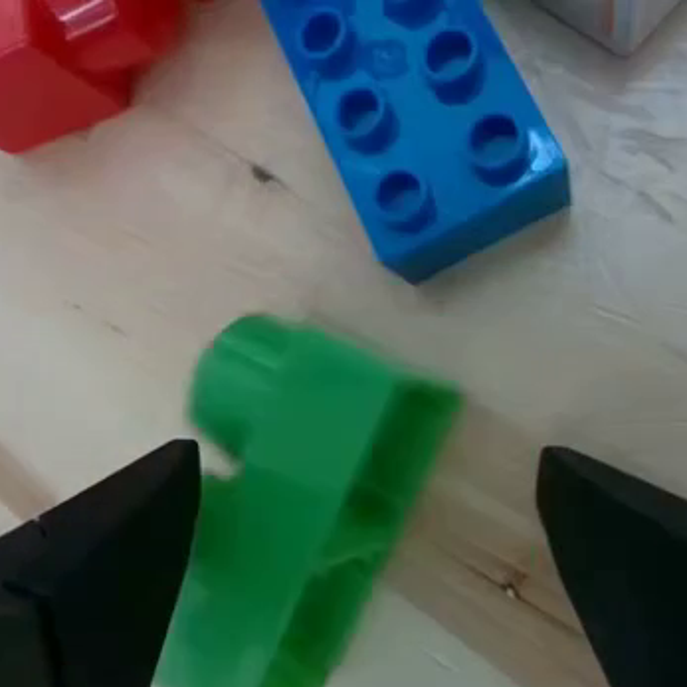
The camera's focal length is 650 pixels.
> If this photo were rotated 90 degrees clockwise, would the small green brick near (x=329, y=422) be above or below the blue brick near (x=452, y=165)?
above
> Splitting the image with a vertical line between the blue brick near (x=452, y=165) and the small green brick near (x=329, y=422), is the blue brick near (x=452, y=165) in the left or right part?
right
